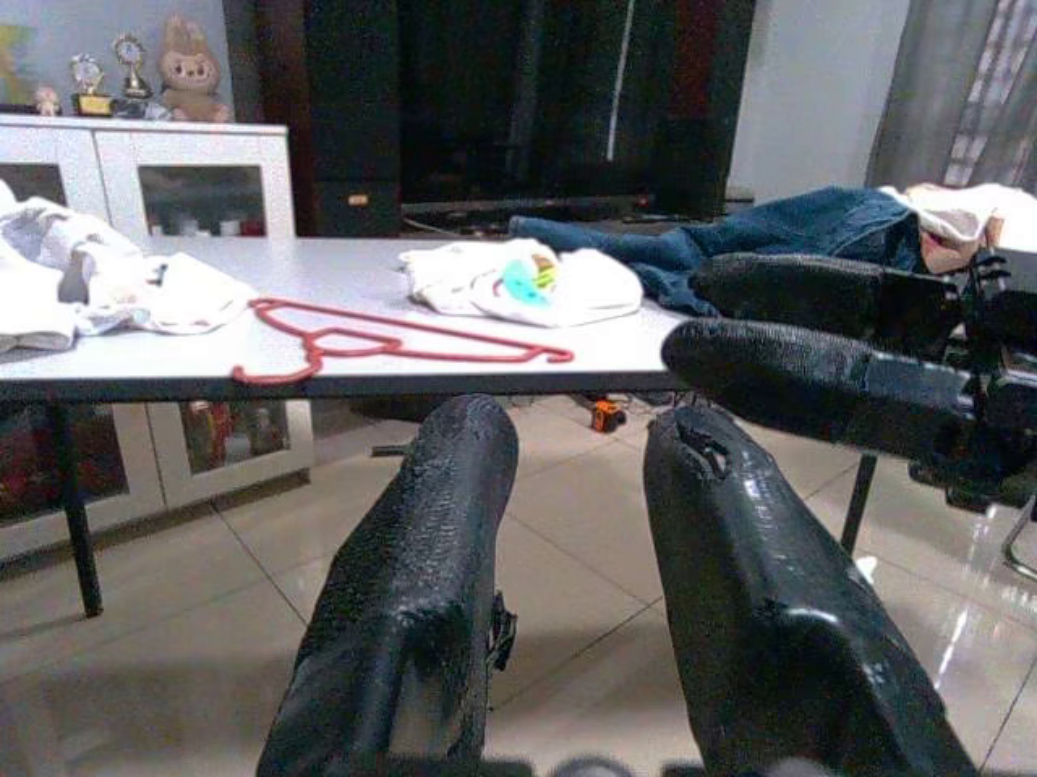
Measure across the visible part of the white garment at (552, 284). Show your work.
Actual span ≈ 27.0 cm
Endpoints: (402, 266), (642, 295)
Span in pixels = √((642 − 402)² + (295 − 266)²) = 242 px
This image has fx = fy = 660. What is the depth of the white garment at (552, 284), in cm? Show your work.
Distance = focal length × actual span ÷ span in pixels = 660 × 27.0 ÷ 242 = 73.6 cm
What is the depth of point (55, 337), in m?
0.530
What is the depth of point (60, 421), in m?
1.171
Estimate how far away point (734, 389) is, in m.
0.156
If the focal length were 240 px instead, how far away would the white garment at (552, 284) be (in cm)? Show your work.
Distance = focal length × actual span ÷ span in pixels = 240 × 27.0 ÷ 242 = 26.8 cm
